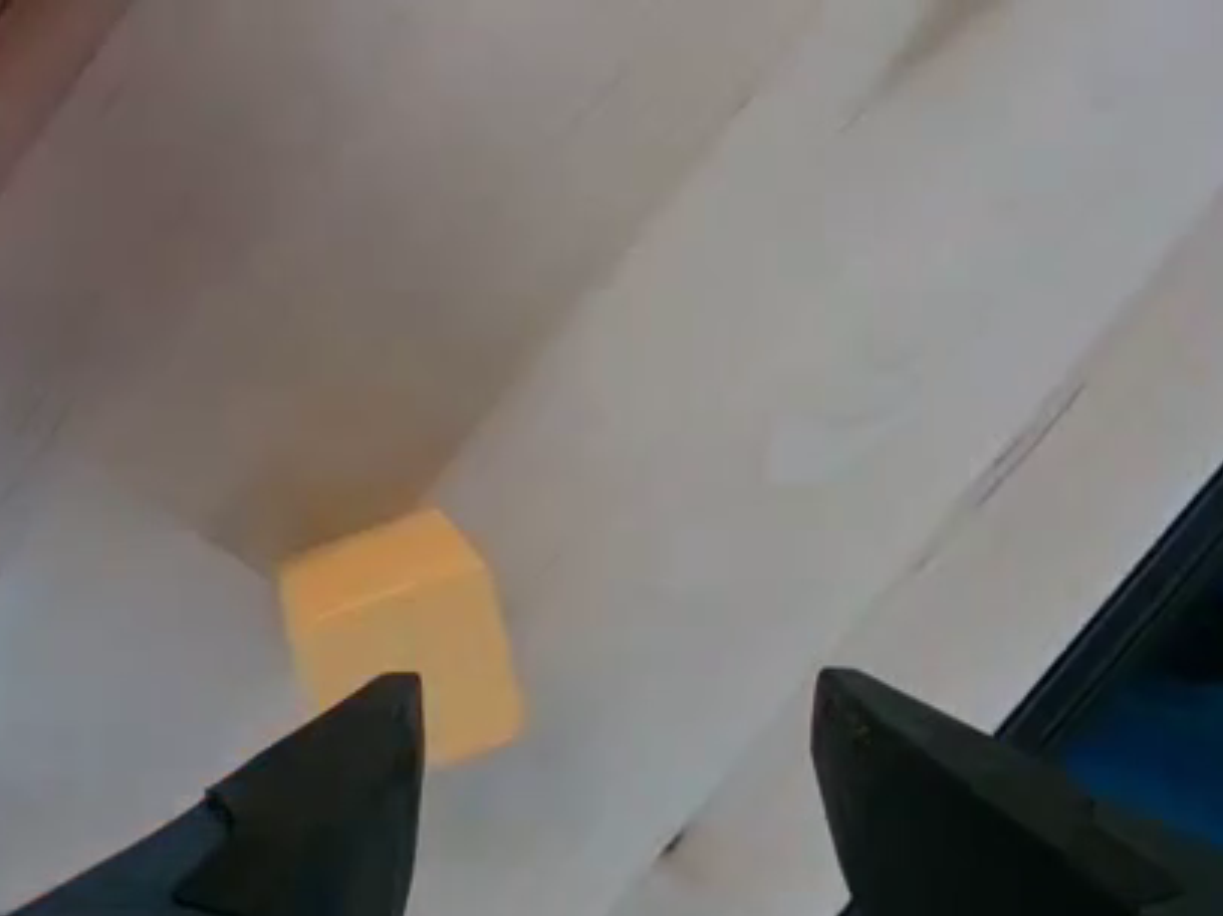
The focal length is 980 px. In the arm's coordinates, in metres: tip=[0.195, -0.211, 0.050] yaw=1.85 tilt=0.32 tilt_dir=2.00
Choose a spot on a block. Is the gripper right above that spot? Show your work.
Block: at (393, 607)
Spot straight below the gripper: (483, 555)
Offset right in the picture ≈ -0.021 m
Offset up in the picture ≈ 0.004 m
Picture right, in the arm's axes = (cos(yaw), sin(yaw)) = (cos(1.85), sin(1.85)) = (-0.276, 0.961)
Picture up, in the arm's axes = (-sin(yaw), cos(yaw)) = (-0.961, -0.276)
Move = offset right × picture right + offset up × picture up = -0.021 × (-0.276, 0.961) + 0.004 × (-0.961, -0.276) = (0.002, -0.021) m
New position = tip + move = (0.195, -0.211) + (0.002, -0.021) = (0.197, -0.232) m
Distance to move = √(0.002² + (-0.021)²) = 0.021 m
Lined up (within 0.02 m)? 0.021 ≥ 0.02, so no
